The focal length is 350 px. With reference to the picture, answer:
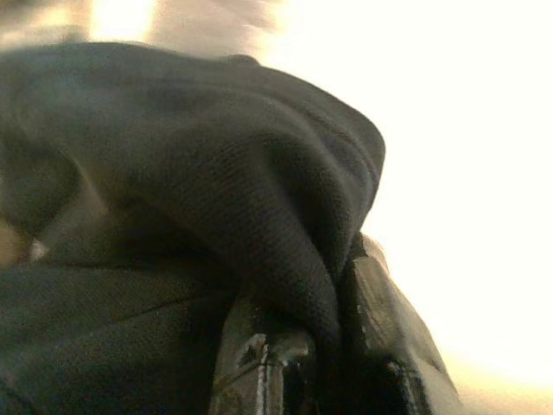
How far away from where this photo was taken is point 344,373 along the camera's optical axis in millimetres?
61

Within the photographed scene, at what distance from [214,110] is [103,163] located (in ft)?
0.091

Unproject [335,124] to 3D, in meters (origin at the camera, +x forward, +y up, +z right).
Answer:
(0.088, 0.020, 0.014)

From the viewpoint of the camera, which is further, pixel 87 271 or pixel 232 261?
pixel 87 271

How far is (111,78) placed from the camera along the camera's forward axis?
0.088m

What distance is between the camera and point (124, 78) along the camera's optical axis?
0.088 meters

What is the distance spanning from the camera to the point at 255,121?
2.52 inches

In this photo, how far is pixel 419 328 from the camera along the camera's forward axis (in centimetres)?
5.9

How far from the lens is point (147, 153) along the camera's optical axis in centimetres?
6.4

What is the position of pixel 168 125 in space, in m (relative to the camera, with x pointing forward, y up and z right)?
(0.067, 0.015, -0.021)

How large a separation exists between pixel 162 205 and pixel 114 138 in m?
0.020

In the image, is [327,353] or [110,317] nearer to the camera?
[327,353]

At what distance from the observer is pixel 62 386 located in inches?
2.98

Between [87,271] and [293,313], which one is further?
[87,271]

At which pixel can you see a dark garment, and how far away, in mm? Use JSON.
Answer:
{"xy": [189, 198], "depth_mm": 60}

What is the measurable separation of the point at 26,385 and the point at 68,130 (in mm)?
58

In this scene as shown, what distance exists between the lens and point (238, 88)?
0.085 meters
